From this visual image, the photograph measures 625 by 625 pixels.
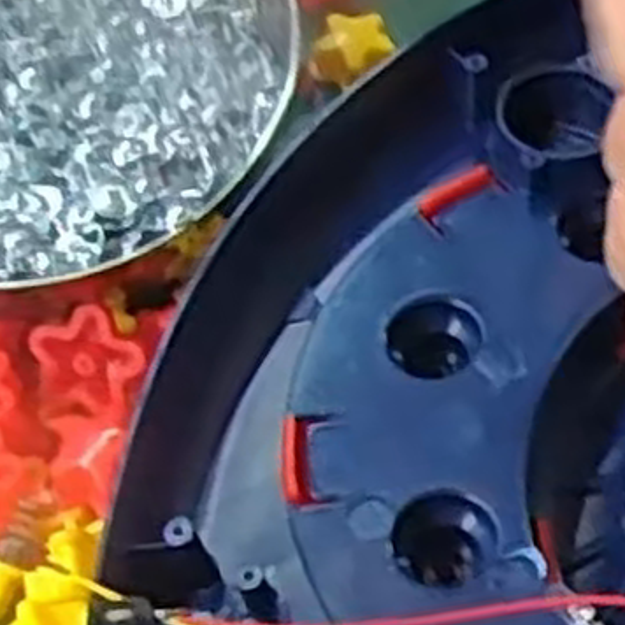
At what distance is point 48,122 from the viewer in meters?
0.341

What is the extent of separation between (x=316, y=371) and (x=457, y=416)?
0.034m

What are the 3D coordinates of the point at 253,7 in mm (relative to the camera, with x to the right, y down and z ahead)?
(-16, -82, 363)

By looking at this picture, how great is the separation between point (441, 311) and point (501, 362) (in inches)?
0.90

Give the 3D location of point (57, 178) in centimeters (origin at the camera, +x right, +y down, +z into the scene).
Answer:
(-6.0, -3.2, 32.4)

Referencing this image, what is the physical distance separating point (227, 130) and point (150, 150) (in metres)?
0.021

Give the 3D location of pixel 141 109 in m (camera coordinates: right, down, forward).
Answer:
(-0.042, -0.050, 0.338)

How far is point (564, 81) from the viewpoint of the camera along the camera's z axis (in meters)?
0.337

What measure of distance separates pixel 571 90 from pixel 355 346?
9.1cm

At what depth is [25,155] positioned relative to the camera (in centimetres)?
33.0

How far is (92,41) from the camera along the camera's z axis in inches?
14.01

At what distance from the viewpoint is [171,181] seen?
0.316 meters

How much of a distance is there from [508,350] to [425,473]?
36 mm

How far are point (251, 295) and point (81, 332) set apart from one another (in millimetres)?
40

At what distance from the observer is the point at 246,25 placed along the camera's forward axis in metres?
0.360

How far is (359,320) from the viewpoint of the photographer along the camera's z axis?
1.013 ft

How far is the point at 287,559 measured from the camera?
0.927ft

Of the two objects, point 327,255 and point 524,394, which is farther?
point 327,255

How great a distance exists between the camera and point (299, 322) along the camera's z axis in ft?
1.029
